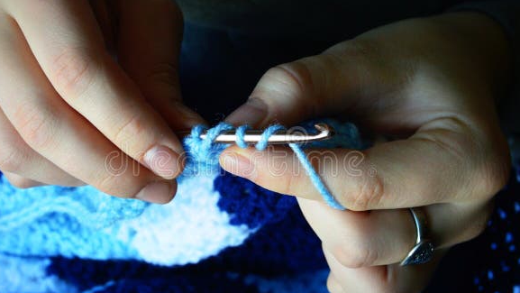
The silver ring sits 0.217 meters from the camera.
